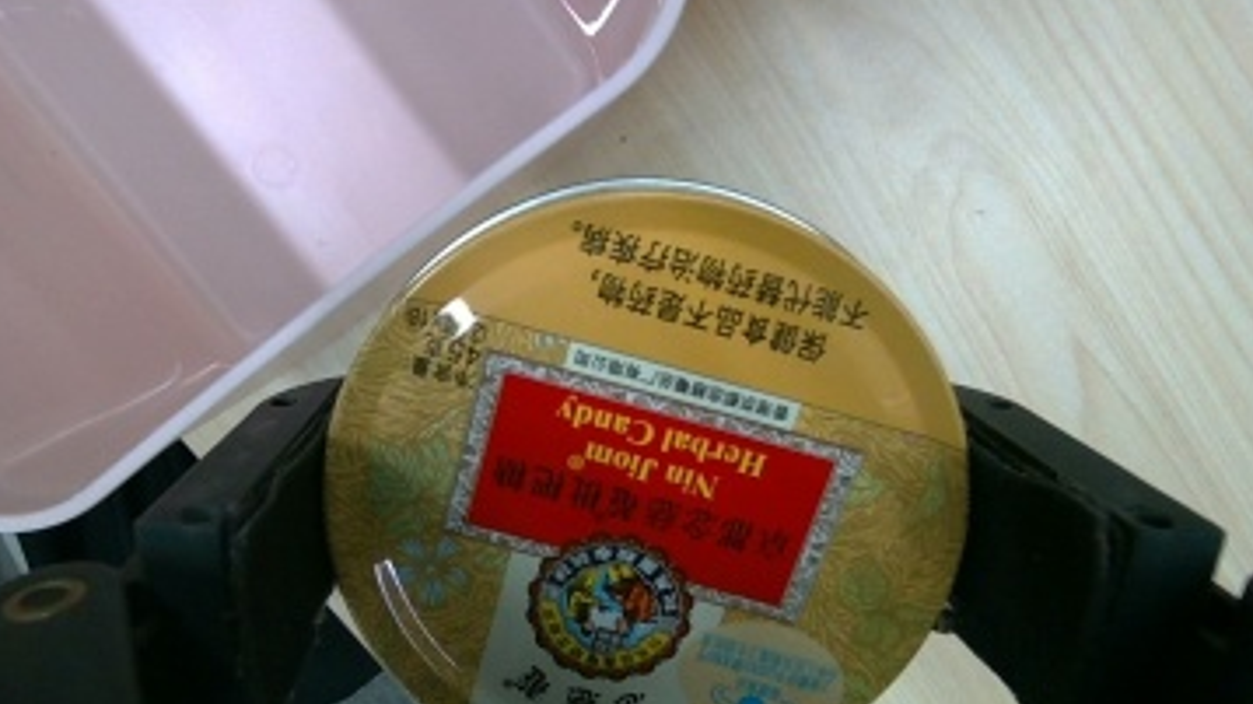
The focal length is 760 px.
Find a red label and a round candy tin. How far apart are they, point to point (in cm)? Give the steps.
Red label: at (600, 467), depth: about 7.0 cm
Round candy tin: at (649, 446), depth: about 6.9 cm
Gap across the image: about 0.5 cm
Depth gap = 7.0 - 6.9 = 0.1 cm
Total distance = sqrt(gap across the image^2 + depth gap^2) = sqrt(0.5^2 + 0.1^2) = 0.5 cm
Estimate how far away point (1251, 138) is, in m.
0.238
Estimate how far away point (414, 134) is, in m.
0.235
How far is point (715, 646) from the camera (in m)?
0.074
